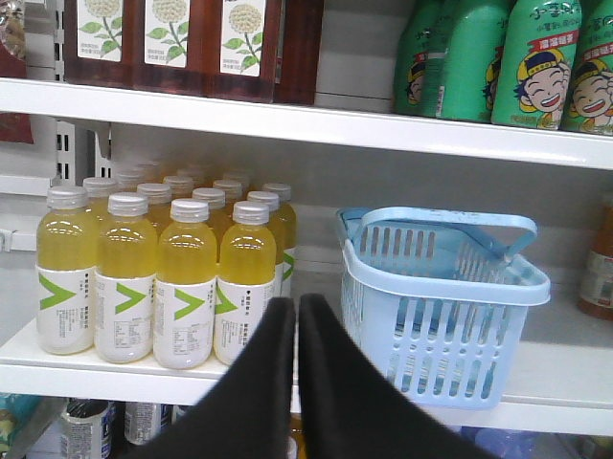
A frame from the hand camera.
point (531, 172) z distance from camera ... 83 centimetres
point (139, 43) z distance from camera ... 47 centimetres
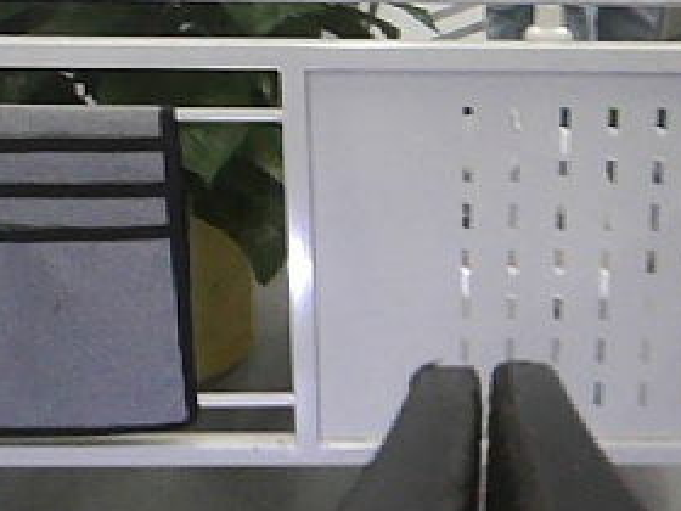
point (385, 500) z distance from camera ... 9 centimetres
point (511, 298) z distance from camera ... 101 centimetres
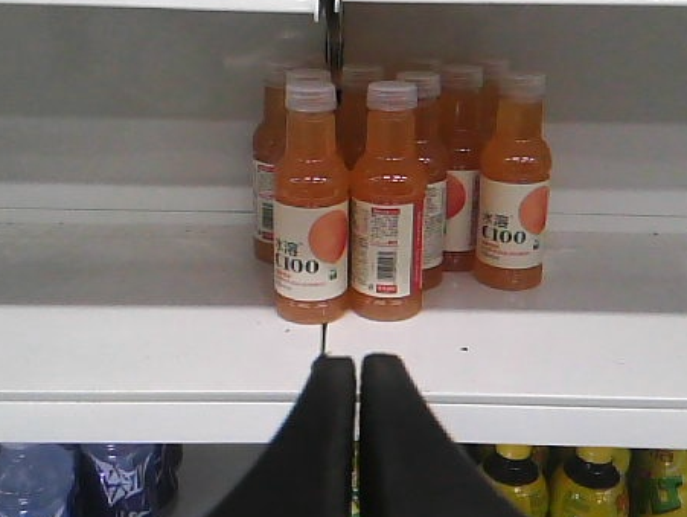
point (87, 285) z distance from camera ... 70 centimetres
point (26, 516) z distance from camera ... 65 centimetres
